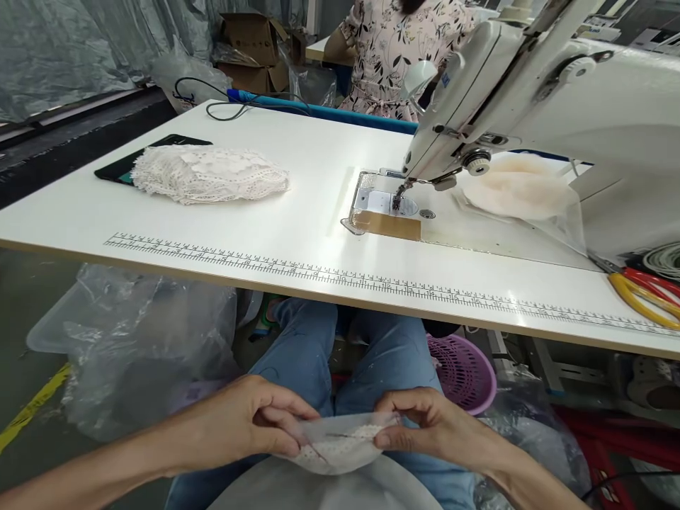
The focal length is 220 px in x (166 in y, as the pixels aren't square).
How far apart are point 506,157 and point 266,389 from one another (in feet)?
1.777

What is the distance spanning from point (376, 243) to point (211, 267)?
0.194 meters

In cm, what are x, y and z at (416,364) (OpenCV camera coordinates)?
(12.9, 24.9, 38.9)

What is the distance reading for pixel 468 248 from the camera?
0.310m

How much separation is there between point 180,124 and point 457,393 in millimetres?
1276

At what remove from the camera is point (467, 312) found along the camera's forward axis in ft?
0.803

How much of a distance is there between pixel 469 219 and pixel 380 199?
141mm

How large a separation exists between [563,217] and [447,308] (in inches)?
11.53

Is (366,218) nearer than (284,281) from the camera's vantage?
No

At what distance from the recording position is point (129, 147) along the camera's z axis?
0.314 metres

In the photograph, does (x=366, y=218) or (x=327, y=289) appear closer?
(x=327, y=289)

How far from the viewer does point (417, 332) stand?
1.399ft

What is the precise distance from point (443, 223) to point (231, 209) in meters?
0.298

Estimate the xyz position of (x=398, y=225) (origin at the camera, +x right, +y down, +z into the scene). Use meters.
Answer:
(0.082, -0.055, 0.313)

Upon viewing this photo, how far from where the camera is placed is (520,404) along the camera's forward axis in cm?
78.7

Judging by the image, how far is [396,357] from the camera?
40.5cm

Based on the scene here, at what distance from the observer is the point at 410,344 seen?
1.349 feet

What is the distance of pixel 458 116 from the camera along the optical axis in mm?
190

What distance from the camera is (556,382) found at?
94.8cm

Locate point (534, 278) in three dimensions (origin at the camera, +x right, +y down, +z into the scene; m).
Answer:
(0.249, 0.039, 0.297)
